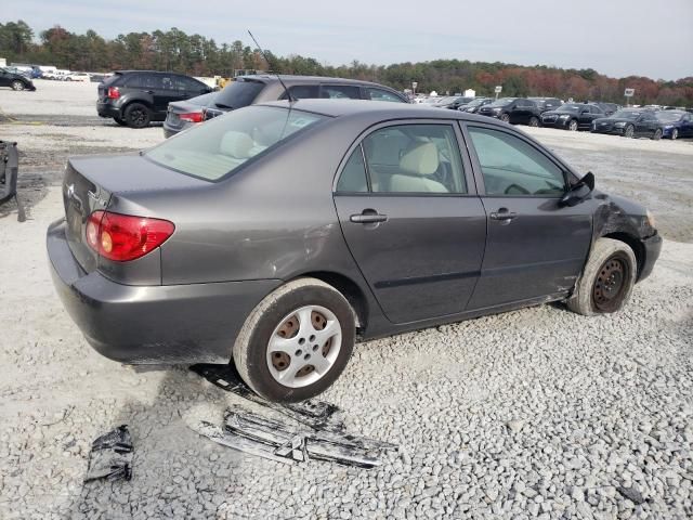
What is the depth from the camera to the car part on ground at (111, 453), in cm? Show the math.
Edges: (125, 424), (125, 480)
Physical size across the view ≈ 25.1 cm
Apparent size = 480 - 424 = 56 px
Focal length ≈ 590 px
Depth = focal length × physical size / apparent size = 590 × 25.1 / 56 = 264.4 cm
